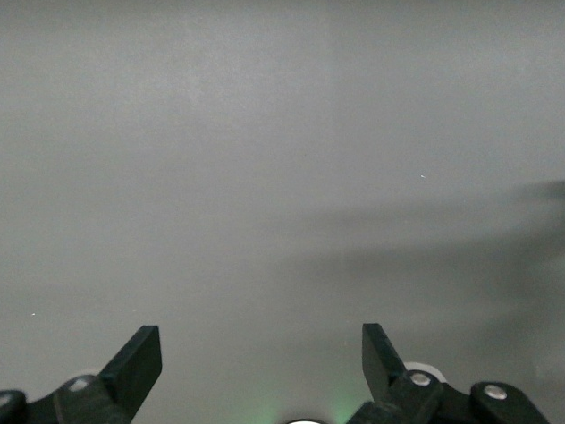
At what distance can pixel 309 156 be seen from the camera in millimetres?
554

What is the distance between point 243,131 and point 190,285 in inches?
11.19

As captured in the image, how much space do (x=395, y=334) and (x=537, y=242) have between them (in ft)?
0.949

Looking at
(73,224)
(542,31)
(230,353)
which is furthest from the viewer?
(230,353)

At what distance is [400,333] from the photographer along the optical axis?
626 millimetres

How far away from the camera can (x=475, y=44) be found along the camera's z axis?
511 mm

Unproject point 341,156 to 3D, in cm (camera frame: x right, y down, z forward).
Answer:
(9.3, -8.9, 55.3)

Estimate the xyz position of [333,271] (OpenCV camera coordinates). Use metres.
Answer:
(0.089, 0.103, 0.600)

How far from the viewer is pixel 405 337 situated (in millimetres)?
627

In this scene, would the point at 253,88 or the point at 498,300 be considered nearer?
the point at 253,88

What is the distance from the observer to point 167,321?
63.0 centimetres

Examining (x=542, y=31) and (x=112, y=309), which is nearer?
(x=542, y=31)

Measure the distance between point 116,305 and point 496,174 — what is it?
0.690m

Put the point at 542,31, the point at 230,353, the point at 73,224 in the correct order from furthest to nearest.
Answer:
the point at 230,353
the point at 73,224
the point at 542,31

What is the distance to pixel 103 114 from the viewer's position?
1.788 ft

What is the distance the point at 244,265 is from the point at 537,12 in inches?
23.09

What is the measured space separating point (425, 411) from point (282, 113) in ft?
1.625

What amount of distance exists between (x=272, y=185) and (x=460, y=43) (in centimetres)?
35.4

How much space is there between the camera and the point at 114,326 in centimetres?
63.4

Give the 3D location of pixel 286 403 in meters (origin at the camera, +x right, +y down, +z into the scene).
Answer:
(0.008, 0.373, 0.666)

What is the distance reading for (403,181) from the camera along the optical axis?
22.08 inches

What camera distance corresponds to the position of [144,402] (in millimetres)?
673

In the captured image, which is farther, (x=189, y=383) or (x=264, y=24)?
(x=189, y=383)
